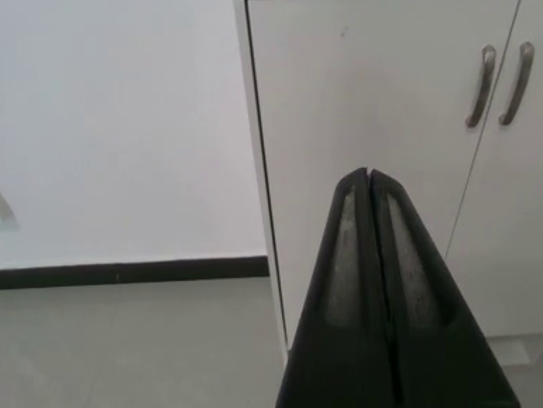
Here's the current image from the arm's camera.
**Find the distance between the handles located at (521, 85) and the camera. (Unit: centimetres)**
41.8 centimetres

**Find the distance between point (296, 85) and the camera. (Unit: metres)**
0.424 metres

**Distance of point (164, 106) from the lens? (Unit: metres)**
0.765 metres

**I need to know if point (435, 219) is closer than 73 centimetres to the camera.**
yes

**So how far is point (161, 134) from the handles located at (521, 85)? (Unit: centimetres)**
56.9 centimetres

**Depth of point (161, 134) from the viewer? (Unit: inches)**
31.7 inches

